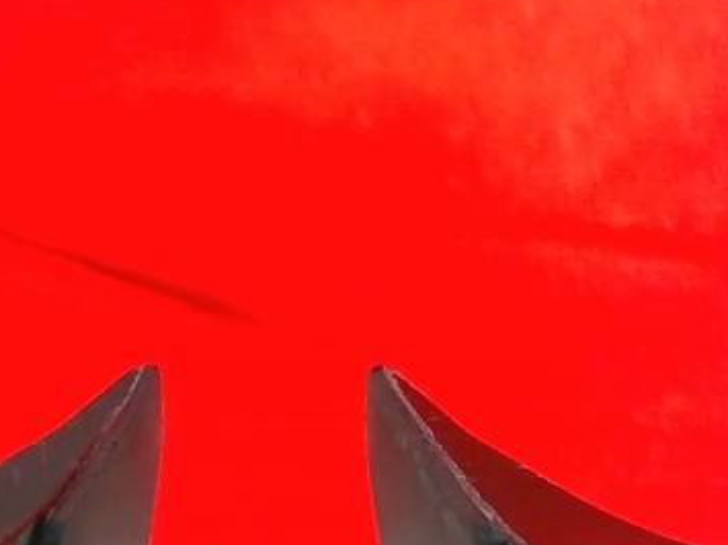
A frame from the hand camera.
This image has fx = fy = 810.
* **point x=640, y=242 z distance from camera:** 21.5 centimeters
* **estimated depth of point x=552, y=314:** 21.7 centimeters
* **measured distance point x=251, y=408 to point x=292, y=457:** 1.8 centimeters
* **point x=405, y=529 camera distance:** 11.1 centimeters
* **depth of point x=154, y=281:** 21.4 centimeters
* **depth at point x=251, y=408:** 21.9 centimeters
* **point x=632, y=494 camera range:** 22.5 centimeters
